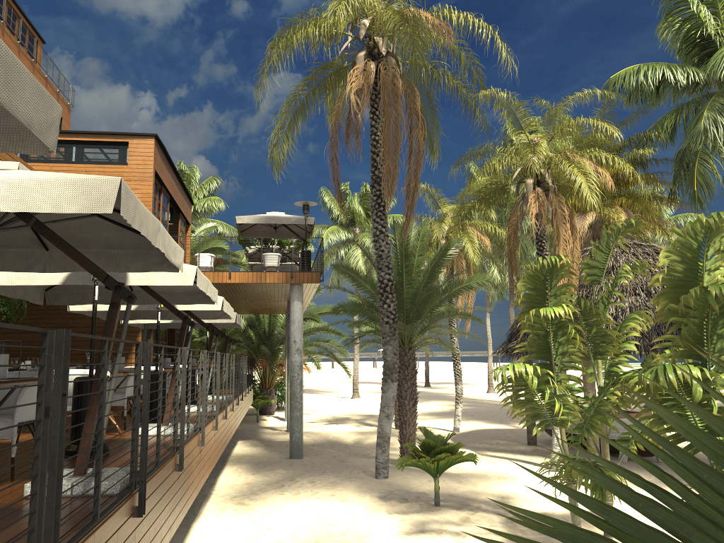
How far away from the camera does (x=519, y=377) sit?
7.98 m

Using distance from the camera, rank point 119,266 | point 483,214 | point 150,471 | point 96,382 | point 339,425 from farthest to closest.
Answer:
1. point 339,425
2. point 483,214
3. point 119,266
4. point 150,471
5. point 96,382

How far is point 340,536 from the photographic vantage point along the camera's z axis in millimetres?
9275

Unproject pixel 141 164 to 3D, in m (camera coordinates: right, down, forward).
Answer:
(-6.09, -2.62, 17.27)

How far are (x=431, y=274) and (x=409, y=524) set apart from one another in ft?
22.3

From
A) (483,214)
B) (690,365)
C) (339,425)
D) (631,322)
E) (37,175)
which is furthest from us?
(339,425)

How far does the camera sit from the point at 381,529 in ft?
31.5

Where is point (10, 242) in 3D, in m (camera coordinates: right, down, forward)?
(-3.10, -0.15, 5.53)

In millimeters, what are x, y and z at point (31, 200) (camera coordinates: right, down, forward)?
(-1798, -321, 3411)

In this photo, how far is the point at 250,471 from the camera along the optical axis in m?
15.1

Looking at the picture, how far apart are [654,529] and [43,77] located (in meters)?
35.7

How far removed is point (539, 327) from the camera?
26.2 ft

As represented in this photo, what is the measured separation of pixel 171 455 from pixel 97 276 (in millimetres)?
1987

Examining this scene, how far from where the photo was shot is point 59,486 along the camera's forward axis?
258 cm

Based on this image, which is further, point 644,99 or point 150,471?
point 644,99

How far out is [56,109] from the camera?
2467 millimetres

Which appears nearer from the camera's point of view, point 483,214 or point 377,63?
point 377,63

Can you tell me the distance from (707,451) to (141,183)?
17.8 meters

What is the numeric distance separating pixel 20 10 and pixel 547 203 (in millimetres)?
28741

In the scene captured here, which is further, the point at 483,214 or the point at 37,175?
the point at 483,214

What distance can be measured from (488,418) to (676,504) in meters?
29.6

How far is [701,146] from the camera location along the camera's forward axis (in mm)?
19453

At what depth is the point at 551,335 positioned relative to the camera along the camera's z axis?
8262 mm
